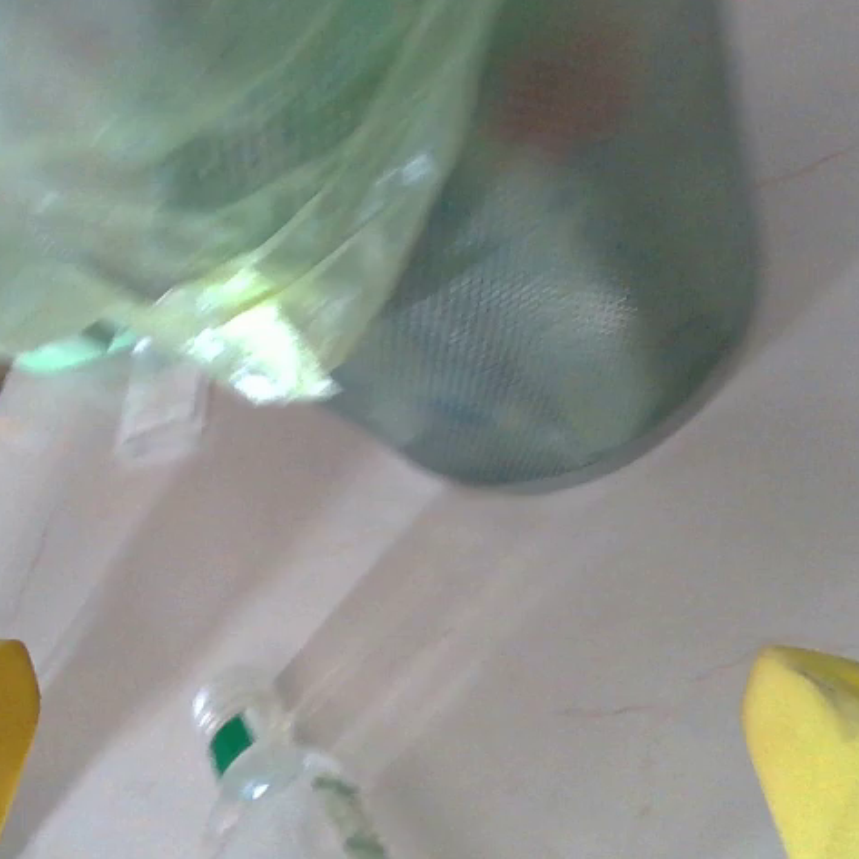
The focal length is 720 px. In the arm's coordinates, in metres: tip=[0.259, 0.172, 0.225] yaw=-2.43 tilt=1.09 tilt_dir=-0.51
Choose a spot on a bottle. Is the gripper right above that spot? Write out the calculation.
Bottle: pixel (287, 803)
Going straight down, the gripper lands at: (711, 775)
Gap right in the image ≈ -0.161 m
Gap up in the image ≈ -0.009 m
Image right, in the arm's axes = (cos(yaw), sin(yaw)) = (cos(-2.43), sin(-2.43)) = (-0.757, -0.653)
Image up, in the arm's axes = (-sin(yaw), cos(yaw)) = (0.653, -0.757)
Move = gap right · image right + gap up · image up = -0.161 · (-0.757, -0.653) + (-0.009) · (0.653, -0.757) = (0.116, 0.112) m
Target = tip + move = (0.259, 0.172) + (0.116, 0.112) = (0.375, 0.284) m
Distance to move = √(0.116² + 0.112²) = 0.161 m
Lined up (within 0.02 m)? 0.161 ≥ 0.02, so no
